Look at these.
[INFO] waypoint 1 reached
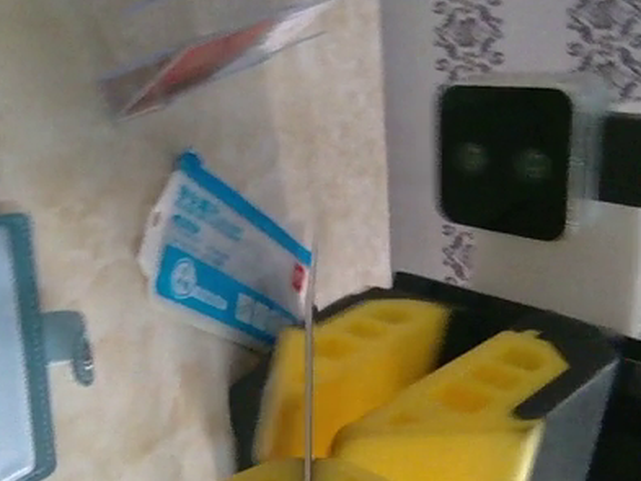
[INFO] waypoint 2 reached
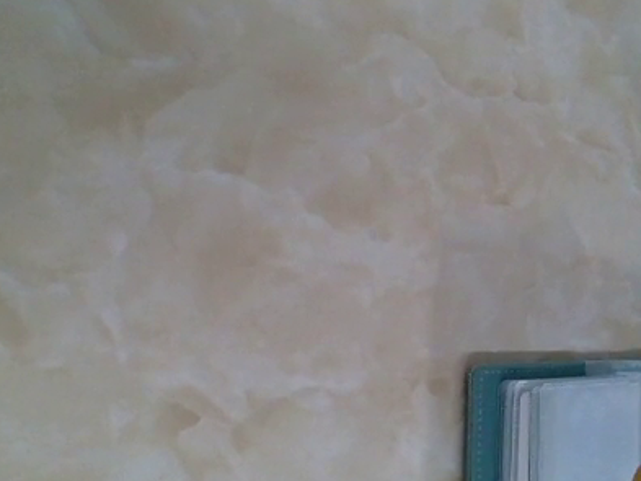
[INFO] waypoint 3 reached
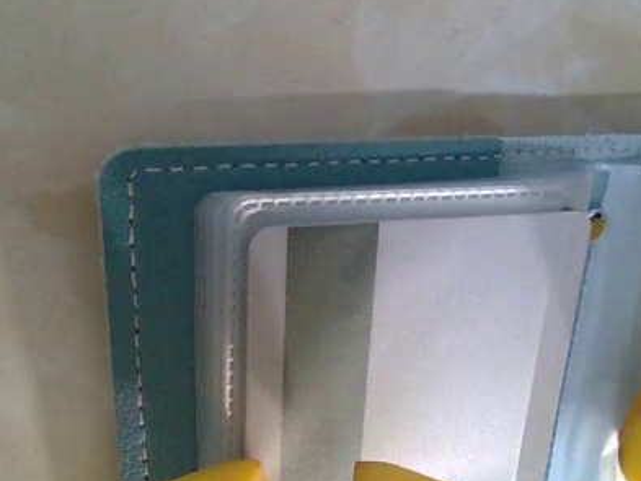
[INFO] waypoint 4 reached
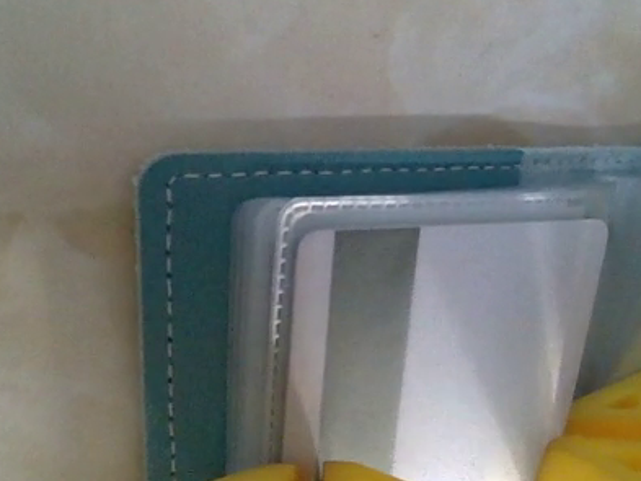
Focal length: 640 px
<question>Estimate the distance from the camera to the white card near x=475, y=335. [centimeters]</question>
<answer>The camera is 9.8 centimeters from the white card near x=475, y=335.</answer>
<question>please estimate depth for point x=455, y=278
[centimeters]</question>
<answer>The camera is 9.4 centimeters from point x=455, y=278.</answer>
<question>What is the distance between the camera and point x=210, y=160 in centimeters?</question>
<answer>8.2 centimeters from the camera.</answer>
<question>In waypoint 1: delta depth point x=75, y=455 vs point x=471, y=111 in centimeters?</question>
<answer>Point x=75, y=455 sits 9.2 centimeters further back.</answer>
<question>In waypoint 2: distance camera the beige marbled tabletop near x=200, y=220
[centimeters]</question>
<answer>About 19.9 centimeters from the camera.</answer>
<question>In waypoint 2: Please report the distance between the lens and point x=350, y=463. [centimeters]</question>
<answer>Roughly 21.8 centimeters from the viewpoint.</answer>
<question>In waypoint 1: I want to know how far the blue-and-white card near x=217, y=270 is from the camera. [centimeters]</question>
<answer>About 36.0 centimeters.</answer>
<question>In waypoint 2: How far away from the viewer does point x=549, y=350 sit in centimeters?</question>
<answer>Its depth is about 26.0 centimeters.</answer>
